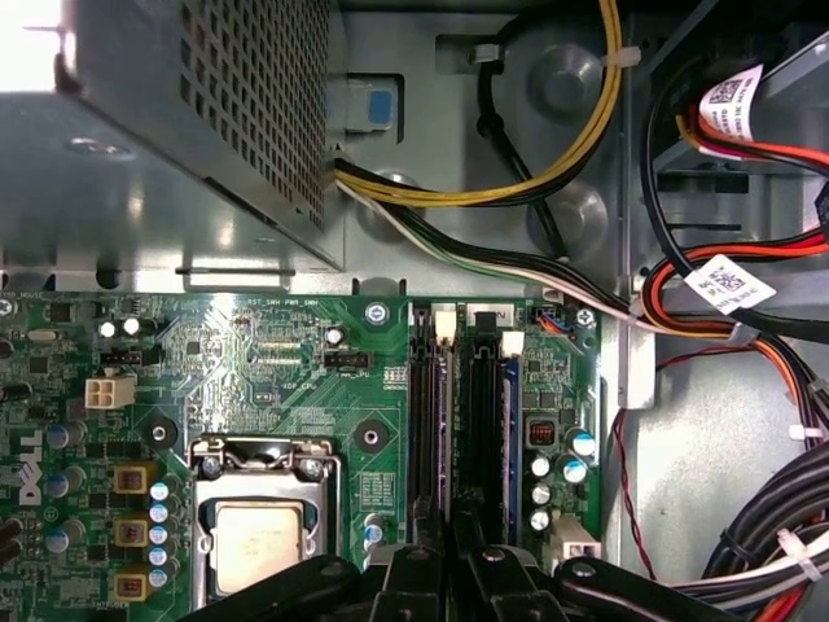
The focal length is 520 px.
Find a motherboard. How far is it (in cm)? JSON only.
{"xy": [200, 443], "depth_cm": 17.6}
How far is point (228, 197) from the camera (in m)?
0.077
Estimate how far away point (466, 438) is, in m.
0.172
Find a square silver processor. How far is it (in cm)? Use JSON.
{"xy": [257, 534], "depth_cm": 17.4}
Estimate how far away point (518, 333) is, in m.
0.161
